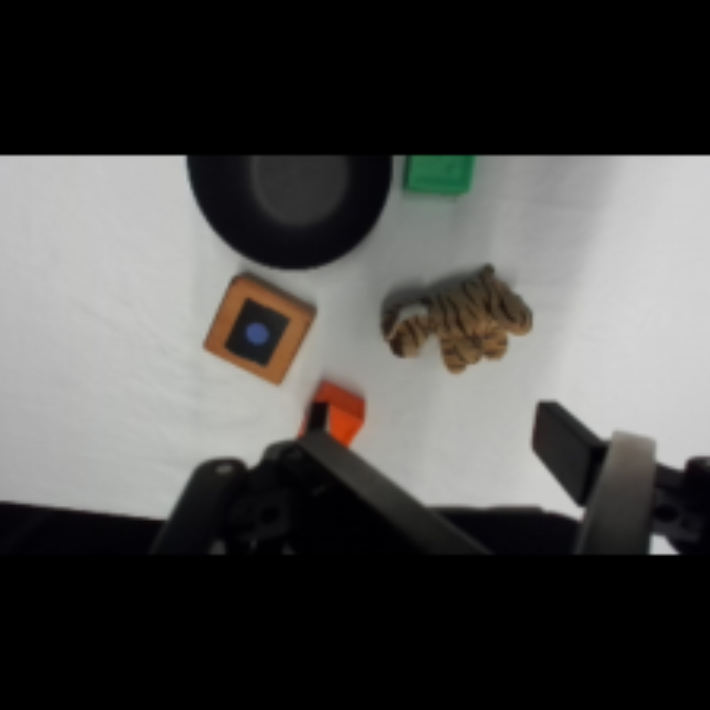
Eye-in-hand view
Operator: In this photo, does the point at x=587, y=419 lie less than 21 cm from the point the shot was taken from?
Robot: nope
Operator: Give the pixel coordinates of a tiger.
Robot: x=461, y=318
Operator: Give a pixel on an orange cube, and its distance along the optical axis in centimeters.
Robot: x=337, y=416, 41.4 cm
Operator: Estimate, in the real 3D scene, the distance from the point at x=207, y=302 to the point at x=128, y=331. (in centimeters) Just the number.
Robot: 10.2
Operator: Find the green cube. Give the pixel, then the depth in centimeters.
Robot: x=438, y=172, 33.3 cm
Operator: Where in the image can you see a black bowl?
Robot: x=290, y=207
